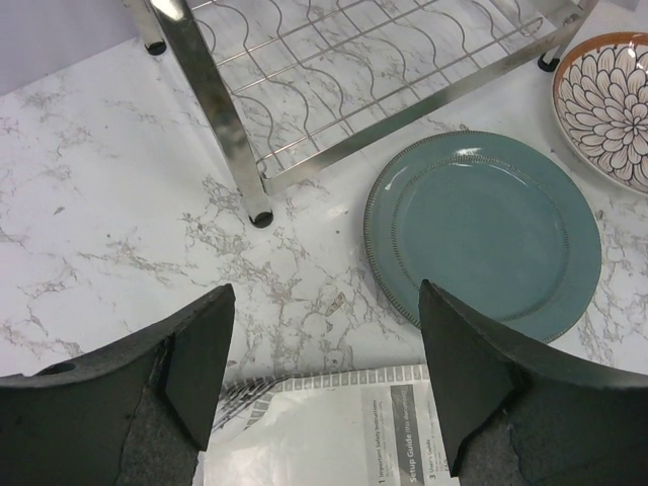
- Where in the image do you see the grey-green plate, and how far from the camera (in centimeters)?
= <485, 233>, 39.1cm
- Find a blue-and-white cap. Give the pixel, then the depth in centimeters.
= Not in frame
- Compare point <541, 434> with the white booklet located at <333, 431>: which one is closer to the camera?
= point <541, 434>
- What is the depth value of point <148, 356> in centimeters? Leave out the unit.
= 8.2
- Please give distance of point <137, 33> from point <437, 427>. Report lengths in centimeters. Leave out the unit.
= 53.6
